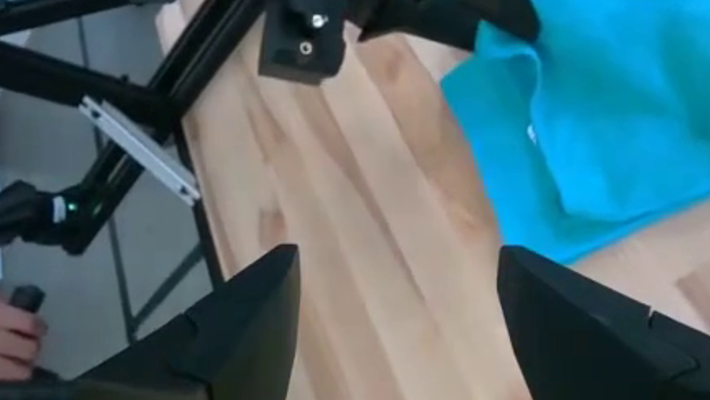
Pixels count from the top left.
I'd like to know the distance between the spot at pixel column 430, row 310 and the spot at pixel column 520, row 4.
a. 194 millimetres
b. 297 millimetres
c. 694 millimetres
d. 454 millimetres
a
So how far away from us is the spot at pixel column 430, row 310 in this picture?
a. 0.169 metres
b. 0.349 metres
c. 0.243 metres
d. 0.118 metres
b
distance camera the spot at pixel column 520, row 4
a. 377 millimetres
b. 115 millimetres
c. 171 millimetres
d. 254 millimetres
d
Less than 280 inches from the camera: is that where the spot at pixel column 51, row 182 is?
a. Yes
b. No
a
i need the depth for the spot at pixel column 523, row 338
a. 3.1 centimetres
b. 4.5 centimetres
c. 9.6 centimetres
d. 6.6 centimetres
c
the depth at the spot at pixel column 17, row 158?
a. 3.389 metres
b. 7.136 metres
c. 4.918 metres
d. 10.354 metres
a
